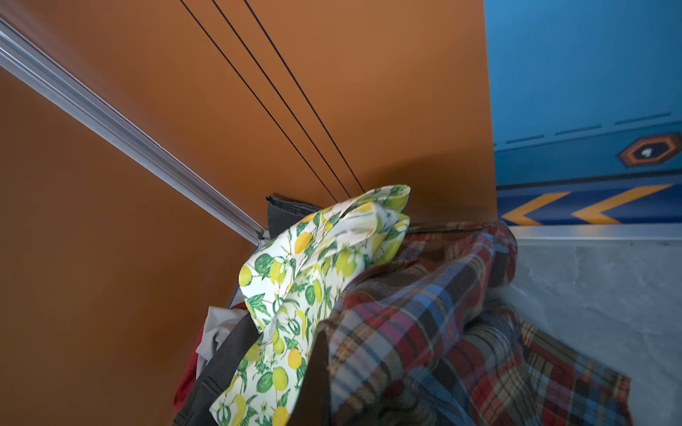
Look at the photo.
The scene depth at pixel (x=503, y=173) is 0.324 m.
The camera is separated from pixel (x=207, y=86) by 0.354 m.
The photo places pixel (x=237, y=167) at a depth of 0.506 m.
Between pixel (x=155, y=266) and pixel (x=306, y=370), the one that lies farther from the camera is pixel (x=155, y=266).
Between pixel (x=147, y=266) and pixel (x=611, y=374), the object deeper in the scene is pixel (x=147, y=266).
